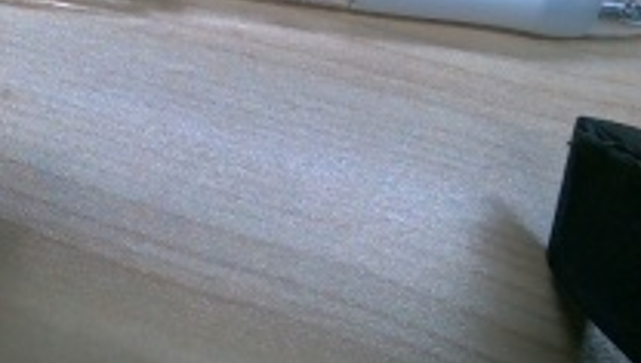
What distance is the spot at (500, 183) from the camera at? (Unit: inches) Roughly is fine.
About 4 inches.

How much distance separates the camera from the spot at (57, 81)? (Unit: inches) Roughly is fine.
About 4 inches.

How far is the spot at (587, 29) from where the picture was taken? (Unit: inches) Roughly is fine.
About 5 inches.

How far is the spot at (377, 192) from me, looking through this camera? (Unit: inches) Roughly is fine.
About 4 inches.

